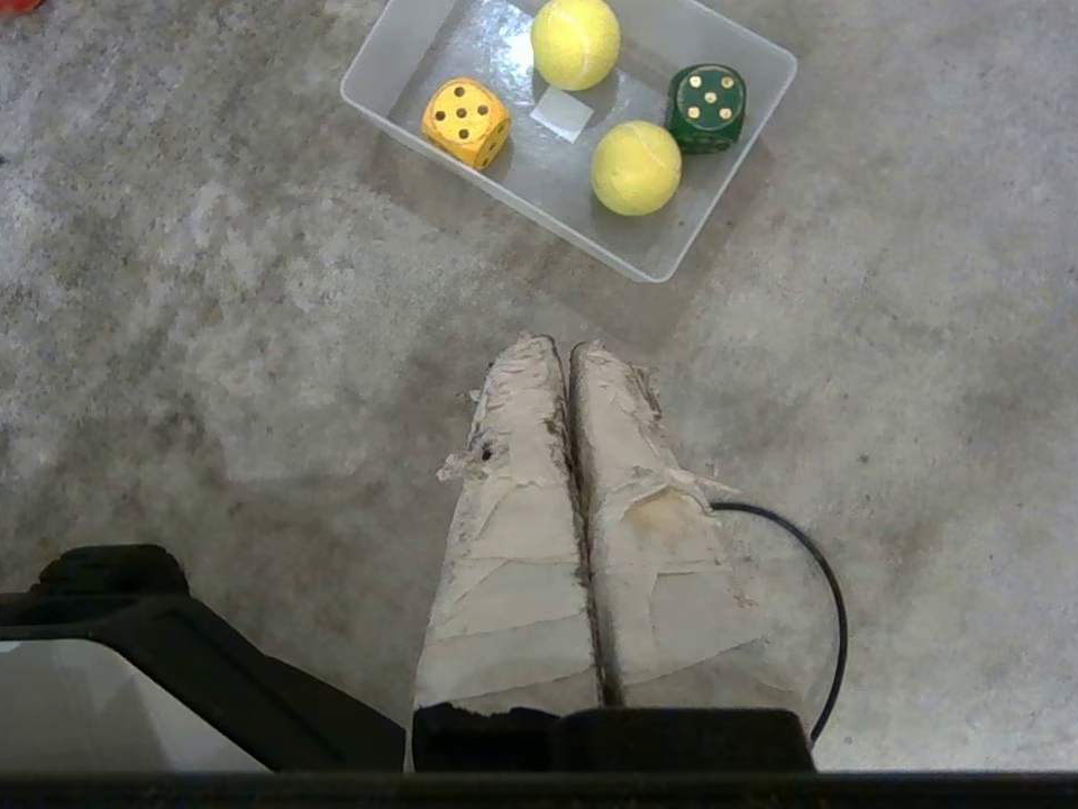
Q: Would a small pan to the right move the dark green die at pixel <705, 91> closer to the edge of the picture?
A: No.
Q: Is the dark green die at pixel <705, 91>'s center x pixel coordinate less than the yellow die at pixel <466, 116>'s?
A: No.
